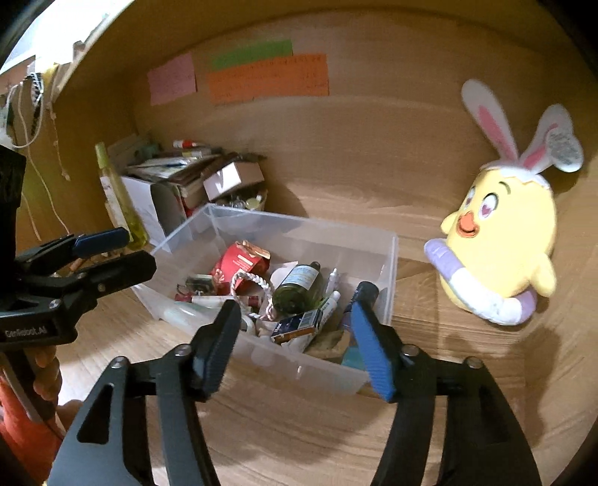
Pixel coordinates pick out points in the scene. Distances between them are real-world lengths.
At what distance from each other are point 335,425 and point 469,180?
33.9cm

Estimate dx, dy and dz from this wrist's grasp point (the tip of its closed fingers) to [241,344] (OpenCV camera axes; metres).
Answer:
(-0.045, 0.042, 0.045)

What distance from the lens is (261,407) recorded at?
0.172 m

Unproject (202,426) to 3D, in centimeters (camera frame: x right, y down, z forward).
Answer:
(-8.5, 16.4, 15.2)

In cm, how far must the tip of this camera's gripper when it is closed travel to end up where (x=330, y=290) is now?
14.0

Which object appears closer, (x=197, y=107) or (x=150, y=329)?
(x=150, y=329)

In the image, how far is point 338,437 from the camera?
0.144 meters

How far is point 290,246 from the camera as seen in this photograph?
30.3 cm

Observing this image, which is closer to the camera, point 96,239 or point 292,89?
point 96,239

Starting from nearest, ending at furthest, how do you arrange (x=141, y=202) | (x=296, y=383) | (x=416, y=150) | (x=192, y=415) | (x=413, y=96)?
(x=192, y=415)
(x=296, y=383)
(x=413, y=96)
(x=416, y=150)
(x=141, y=202)

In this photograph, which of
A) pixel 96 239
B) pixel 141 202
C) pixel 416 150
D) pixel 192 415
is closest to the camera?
pixel 192 415

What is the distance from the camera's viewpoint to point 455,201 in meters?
0.276

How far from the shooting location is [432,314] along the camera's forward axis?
0.231 metres

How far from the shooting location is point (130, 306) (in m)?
0.269

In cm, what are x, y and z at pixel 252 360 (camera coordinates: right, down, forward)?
(-4.0, 10.5, 19.6)

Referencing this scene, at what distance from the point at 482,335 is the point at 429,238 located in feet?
0.595

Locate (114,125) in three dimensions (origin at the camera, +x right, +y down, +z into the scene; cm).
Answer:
(-41.9, -28.6, 35.4)

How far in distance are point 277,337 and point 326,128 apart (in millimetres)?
277

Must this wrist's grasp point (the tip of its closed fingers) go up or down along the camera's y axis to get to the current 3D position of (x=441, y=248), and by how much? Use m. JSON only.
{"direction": "up", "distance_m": 0.036}

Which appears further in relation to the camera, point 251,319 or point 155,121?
point 155,121

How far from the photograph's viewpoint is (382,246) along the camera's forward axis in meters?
0.248

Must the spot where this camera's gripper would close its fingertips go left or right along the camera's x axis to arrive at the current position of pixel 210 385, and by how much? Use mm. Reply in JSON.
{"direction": "left", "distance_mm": 29}

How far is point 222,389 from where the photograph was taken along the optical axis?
18.5 centimetres

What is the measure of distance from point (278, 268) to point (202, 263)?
0.111 metres

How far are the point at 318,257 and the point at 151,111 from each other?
48.1cm

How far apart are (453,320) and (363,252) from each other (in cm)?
14.3

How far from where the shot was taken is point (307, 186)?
36.7 cm
